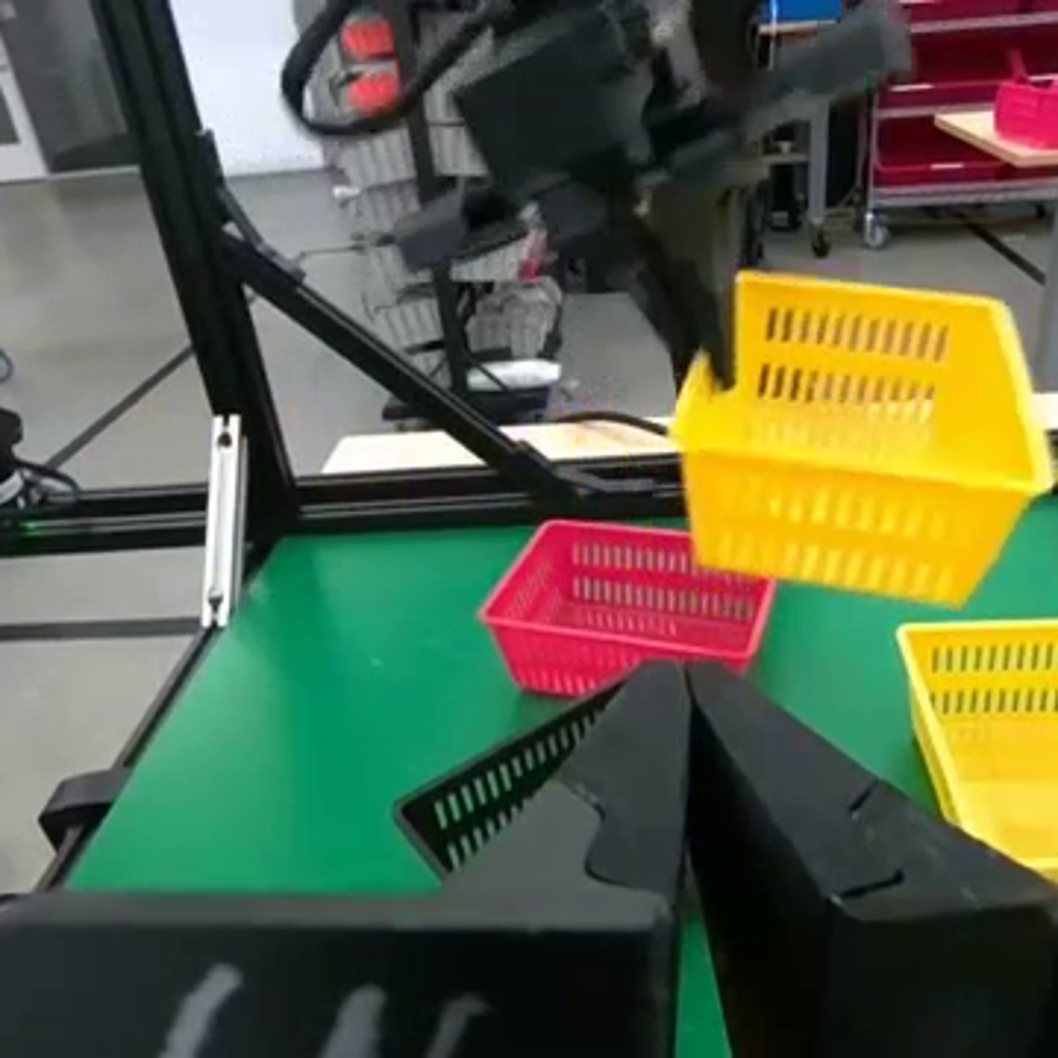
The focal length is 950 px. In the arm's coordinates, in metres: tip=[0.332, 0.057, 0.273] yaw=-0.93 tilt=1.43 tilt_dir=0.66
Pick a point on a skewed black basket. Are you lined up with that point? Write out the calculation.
Skewed black basket: pixel (474, 797)
Going straight down, the gripper lands: below the image
Offset right in the image ≈ -0.092 m
Offset up in the image ≈ 0.225 m
Image right, in the arm's axes = (cos(yaw), sin(yaw)) = (cos(-0.93), sin(-0.93)) = (0.598, -0.802)
Image up, in the arm's axes = (-sin(yaw), cos(yaw)) = (0.802, 0.598)
Move = offset right × image right + offset up × image up = -0.092 × (0.598, -0.802) + 0.225 × (0.802, 0.598) = (0.125, 0.208) m
Target = tip + move = (0.332, 0.057) + (0.125, 0.208) = (0.457, 0.265) m
Length of the move = √(0.125² + 0.208²) = 0.243 m
Lined up (within 0.02 m)? 0.243 ≥ 0.02, so no
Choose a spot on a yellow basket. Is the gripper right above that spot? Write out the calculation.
Yellow basket: pixel (847, 348)
Going straight down, the gripper lands: below the image
Offset right in the image ≈ 0.089 m
Offset up in the image ≈ 0.298 m
Image right, in the arm's axes = (cos(yaw), sin(yaw)) = (cos(-0.93), sin(-0.93)) = (0.598, -0.802)
Image up, in the arm's axes = (-sin(yaw), cos(yaw)) = (0.802, 0.598)
Move = offset right × image right + offset up × image up = 0.089 × (0.598, -0.802) + 0.298 × (0.802, 0.598) = (0.292, 0.107) m
Target = tip + move = (0.332, 0.057) + (0.292, 0.107) = (0.624, 0.164) m
Length of the move = √(0.292² + 0.107²) = 0.311 m
Lined up (within 0.02 m)? 0.311 ≥ 0.02, so no
